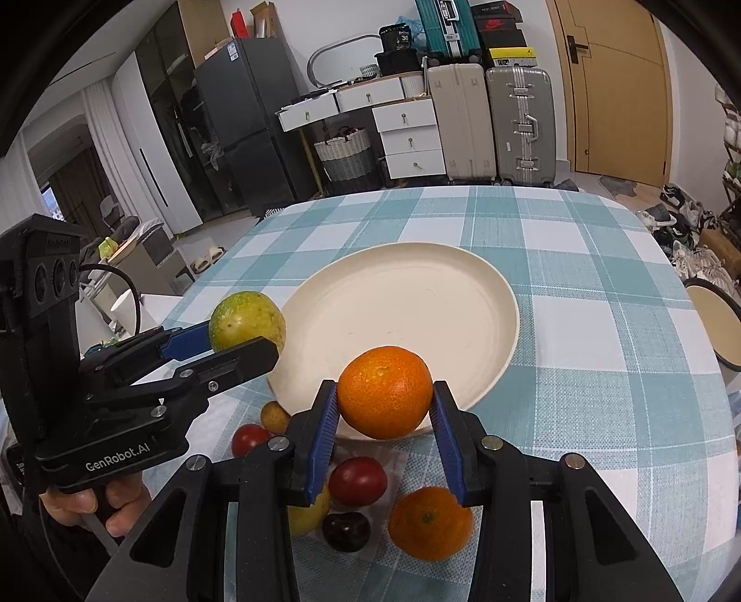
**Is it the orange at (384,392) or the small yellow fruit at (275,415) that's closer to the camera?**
the orange

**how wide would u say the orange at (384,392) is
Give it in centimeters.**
3.8 cm

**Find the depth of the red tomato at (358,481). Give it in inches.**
5.1 in

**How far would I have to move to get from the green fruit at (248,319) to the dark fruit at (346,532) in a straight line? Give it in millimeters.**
121 mm

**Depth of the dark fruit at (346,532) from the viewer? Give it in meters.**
0.112 m

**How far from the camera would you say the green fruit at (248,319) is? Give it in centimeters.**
13.7 cm

